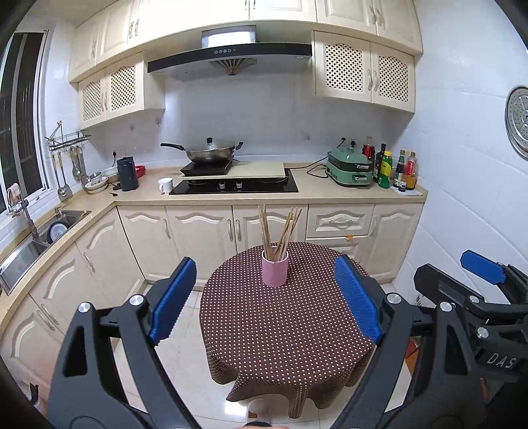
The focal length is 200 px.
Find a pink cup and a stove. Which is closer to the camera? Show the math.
Pink cup: pixel (274, 271), depth ≈ 58.1 cm
Stove: pixel (274, 183), depth ≈ 121.0 cm
Depths: 58.1 < 121.0
Answer: pink cup
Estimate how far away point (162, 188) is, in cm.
109.6
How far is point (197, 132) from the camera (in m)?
1.433
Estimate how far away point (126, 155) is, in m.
1.492
